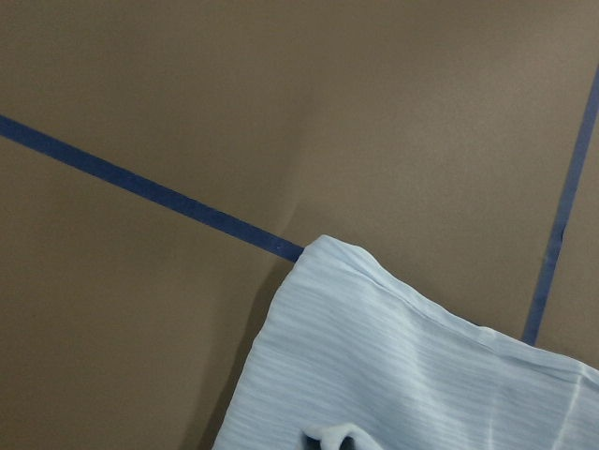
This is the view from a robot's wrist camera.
How far is point (124, 349) from me, looking through this camera?
222 mm

How far is point (478, 143) from me, looking through this camera?
277 mm

How far is point (113, 97) from me, looking through this camera?
235 mm

How far is point (156, 427) from me, looking through this camera?
221 mm

How far is point (2, 254) from me, looking through this camera?
215 mm

